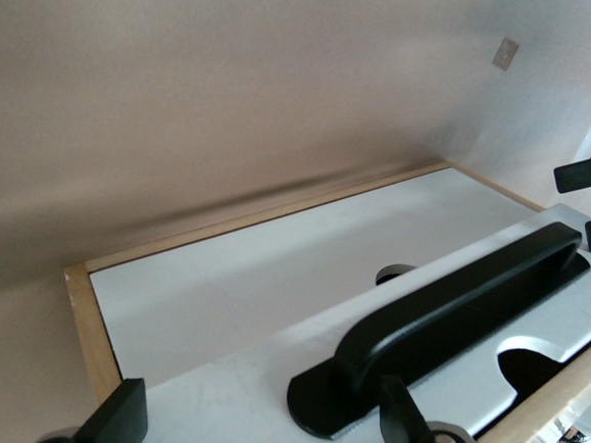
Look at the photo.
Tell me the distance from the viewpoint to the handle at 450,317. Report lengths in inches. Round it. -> 8 in
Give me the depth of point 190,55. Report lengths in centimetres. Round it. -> 21 cm
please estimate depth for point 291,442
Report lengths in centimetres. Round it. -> 15 cm
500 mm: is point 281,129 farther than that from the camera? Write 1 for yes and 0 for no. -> 0
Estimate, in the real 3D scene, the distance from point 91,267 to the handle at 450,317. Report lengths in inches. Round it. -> 8 in
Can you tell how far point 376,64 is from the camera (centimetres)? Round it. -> 29 cm
